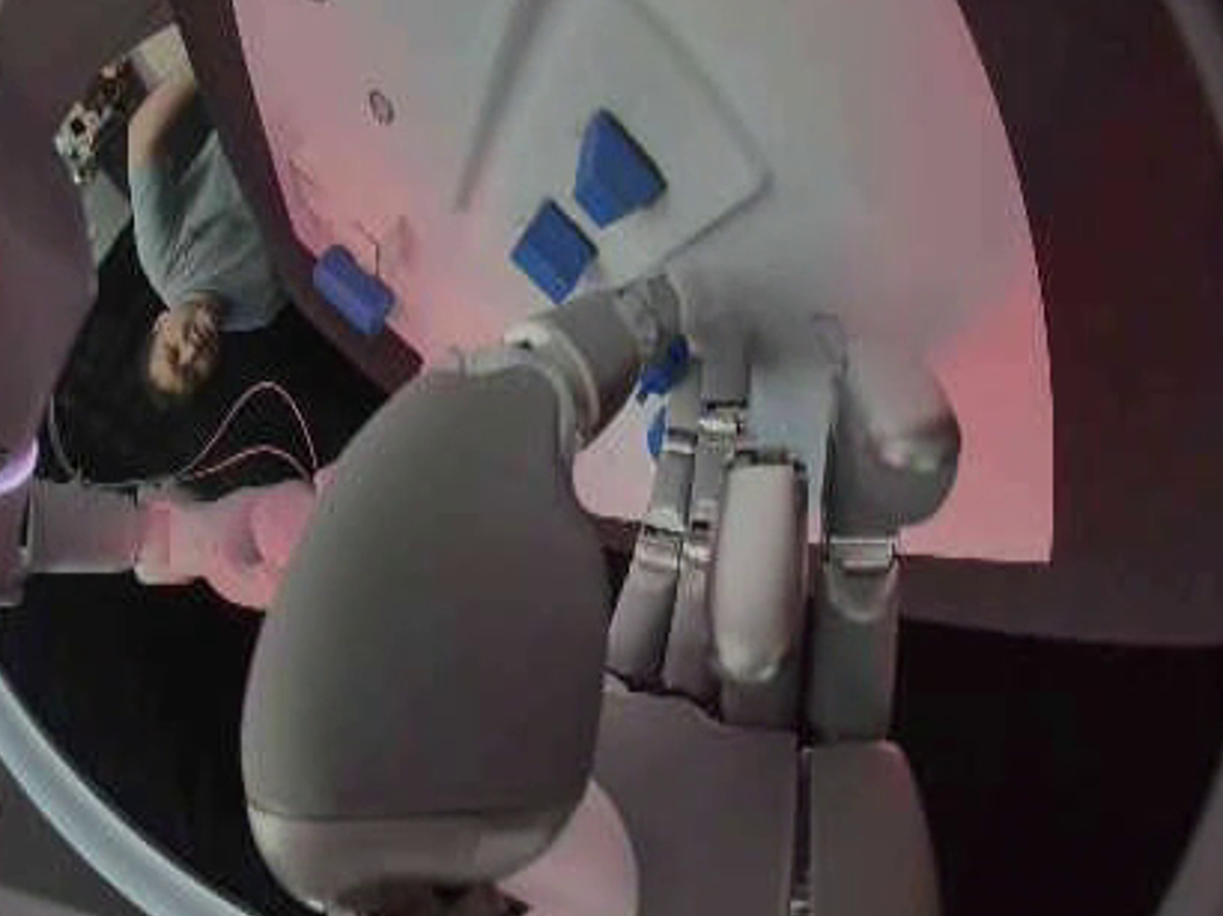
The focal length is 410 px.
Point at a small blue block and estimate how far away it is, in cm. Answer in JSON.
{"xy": [618, 177], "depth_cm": 8.6}
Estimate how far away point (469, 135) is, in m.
0.115
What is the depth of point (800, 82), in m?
0.064
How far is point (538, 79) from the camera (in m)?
0.094
